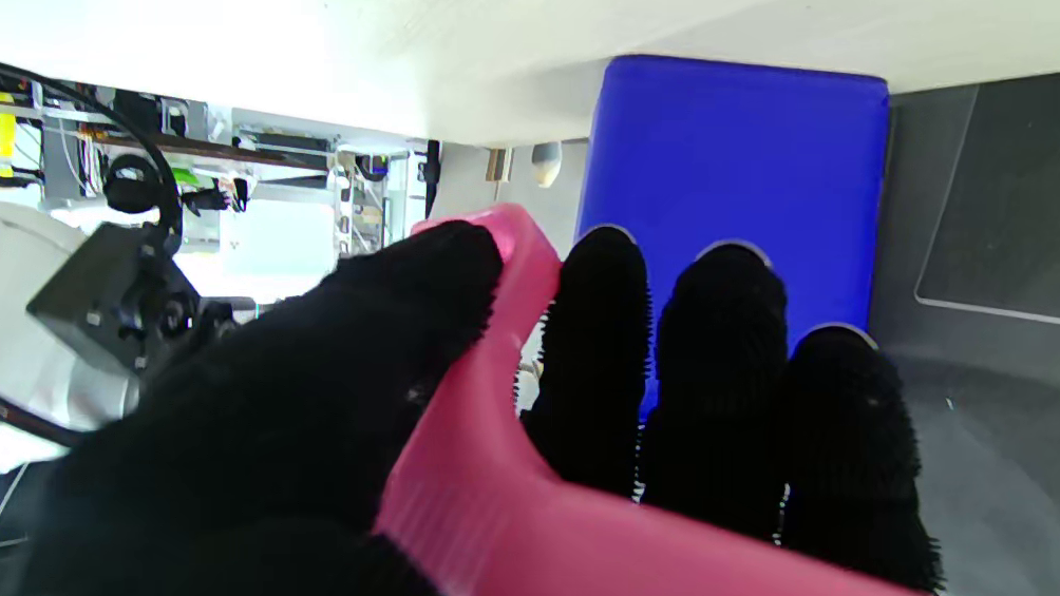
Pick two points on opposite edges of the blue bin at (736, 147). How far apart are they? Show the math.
Real size ≈ 19.6 cm
Edges: (585, 185), (876, 216)
Size in the image = sqrt((876 - 585)^2 + (216 - 185)^2) = 293 px
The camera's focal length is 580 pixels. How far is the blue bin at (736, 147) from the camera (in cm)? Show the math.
Depth = focal length * real size / size in the image = 580 * 19.6 / 293 = 38.8 cm
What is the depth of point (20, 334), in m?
0.211
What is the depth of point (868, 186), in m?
0.382
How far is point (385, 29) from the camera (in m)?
0.375
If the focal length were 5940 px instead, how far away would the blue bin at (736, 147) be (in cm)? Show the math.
Depth = focal length * real size / size in the image = 5940 * 19.6 / 293 = 397.4 cm
